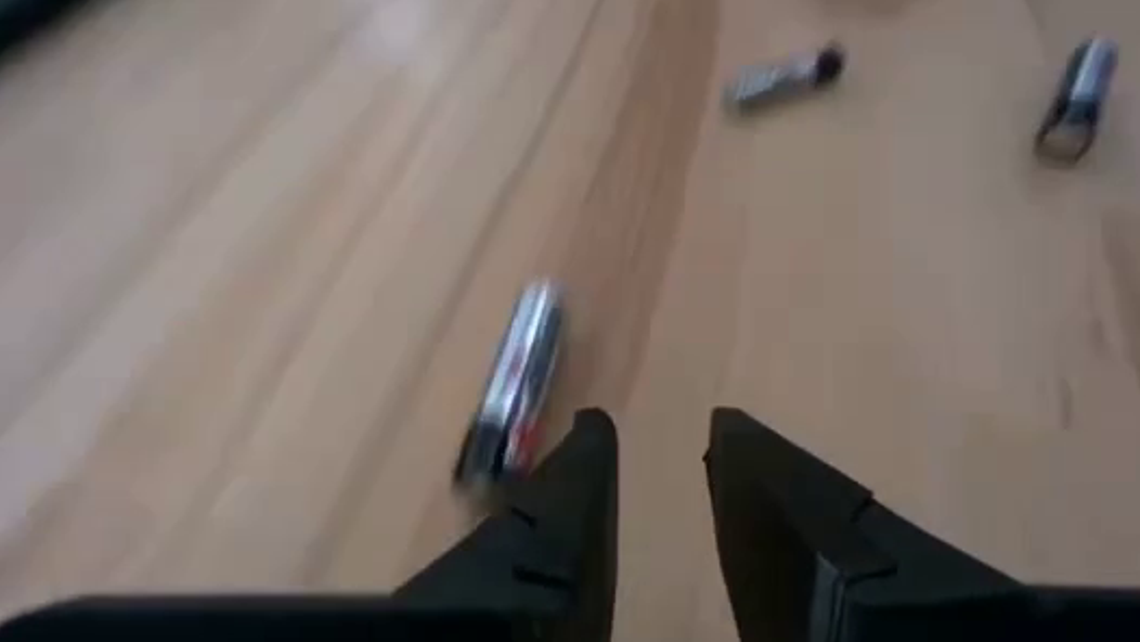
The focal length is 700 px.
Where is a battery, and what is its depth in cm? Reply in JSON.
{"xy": [501, 437], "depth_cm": 14.8}
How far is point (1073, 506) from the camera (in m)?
0.136
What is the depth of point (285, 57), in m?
0.271
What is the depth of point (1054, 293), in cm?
17.1
